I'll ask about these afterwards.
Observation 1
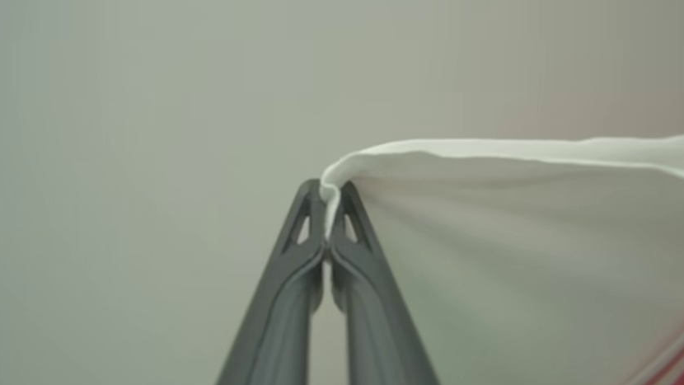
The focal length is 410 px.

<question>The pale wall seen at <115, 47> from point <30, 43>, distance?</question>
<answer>6.8 cm</answer>
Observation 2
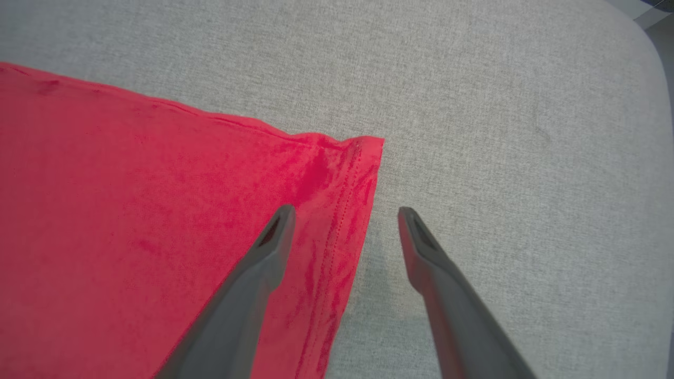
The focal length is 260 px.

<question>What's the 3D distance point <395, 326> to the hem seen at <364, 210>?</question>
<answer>7.2 cm</answer>
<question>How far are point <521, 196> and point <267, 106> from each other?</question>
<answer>18.0 cm</answer>
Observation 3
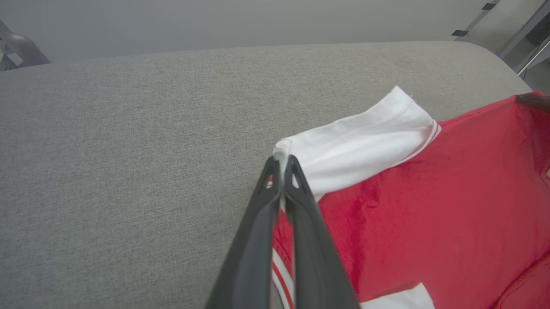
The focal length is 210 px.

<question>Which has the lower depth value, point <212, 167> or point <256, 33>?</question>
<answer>point <212, 167></answer>
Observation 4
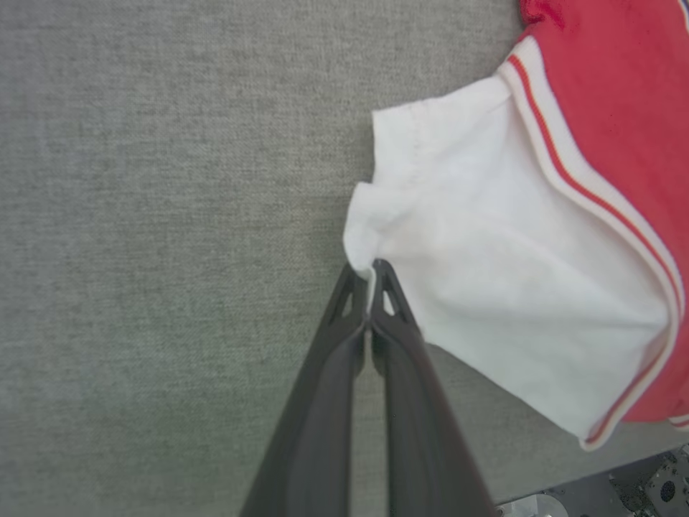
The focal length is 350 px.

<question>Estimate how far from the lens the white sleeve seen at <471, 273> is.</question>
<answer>11.3 cm</answer>
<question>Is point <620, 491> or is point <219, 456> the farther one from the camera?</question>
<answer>point <620, 491></answer>
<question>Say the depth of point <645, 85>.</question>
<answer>12.8 cm</answer>
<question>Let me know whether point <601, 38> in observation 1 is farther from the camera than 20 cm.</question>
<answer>yes</answer>
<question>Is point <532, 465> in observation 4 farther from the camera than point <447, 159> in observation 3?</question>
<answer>no</answer>
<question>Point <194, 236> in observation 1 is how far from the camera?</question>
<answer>34.2 cm</answer>
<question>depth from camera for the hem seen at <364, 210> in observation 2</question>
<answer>15.6 cm</answer>
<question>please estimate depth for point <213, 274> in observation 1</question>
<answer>36.0 cm</answer>
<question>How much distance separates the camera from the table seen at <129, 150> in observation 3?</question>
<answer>20.1 cm</answer>
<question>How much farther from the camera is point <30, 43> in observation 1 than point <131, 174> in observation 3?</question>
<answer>9.8 cm</answer>
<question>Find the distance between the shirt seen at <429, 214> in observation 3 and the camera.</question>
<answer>22.1 cm</answer>
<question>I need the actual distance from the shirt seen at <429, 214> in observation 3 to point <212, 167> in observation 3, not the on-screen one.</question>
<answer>23.6 cm</answer>
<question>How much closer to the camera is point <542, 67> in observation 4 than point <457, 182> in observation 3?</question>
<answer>13.6 cm</answer>
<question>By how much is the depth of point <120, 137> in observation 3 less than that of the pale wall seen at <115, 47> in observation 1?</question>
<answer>9.2 cm</answer>
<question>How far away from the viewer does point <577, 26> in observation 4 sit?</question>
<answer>12.0 cm</answer>
